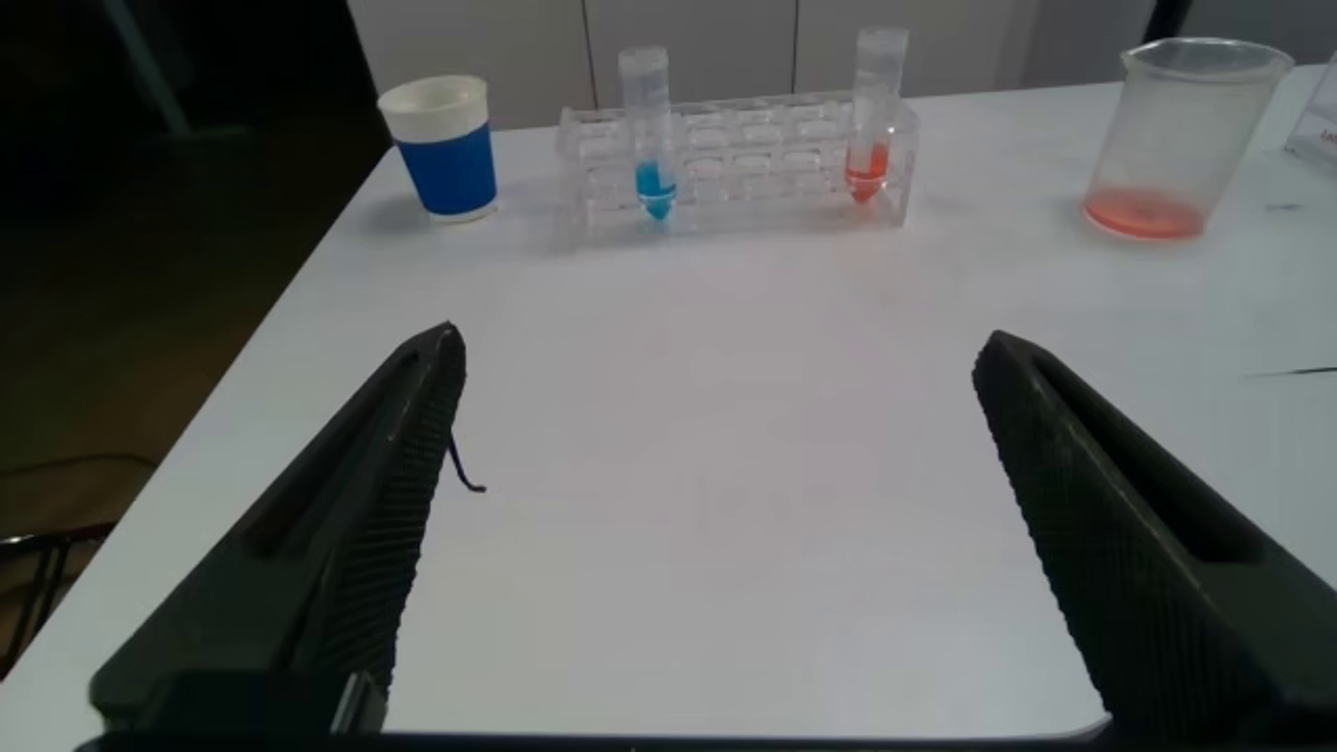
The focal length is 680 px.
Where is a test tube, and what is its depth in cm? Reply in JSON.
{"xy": [642, 61], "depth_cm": 43.6}
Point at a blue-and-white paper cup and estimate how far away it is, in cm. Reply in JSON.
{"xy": [433, 107], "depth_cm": 50.8}
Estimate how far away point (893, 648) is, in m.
0.249
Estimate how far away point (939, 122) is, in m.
0.607
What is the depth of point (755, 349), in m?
0.384
